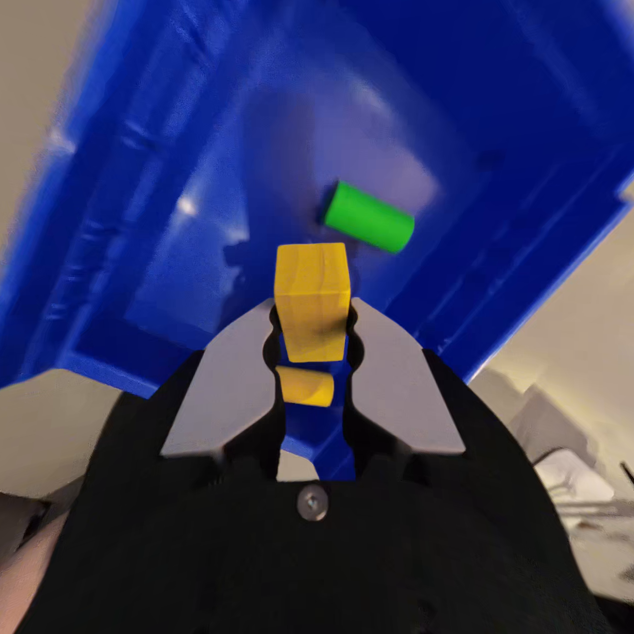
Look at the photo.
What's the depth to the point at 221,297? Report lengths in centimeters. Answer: 21.8cm
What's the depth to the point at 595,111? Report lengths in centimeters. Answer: 13.4cm
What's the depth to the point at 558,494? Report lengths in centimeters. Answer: 44.9cm
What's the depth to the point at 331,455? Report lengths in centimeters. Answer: 21.5cm
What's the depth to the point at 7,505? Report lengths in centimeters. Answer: 38.3cm
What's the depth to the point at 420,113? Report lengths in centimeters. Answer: 19.0cm
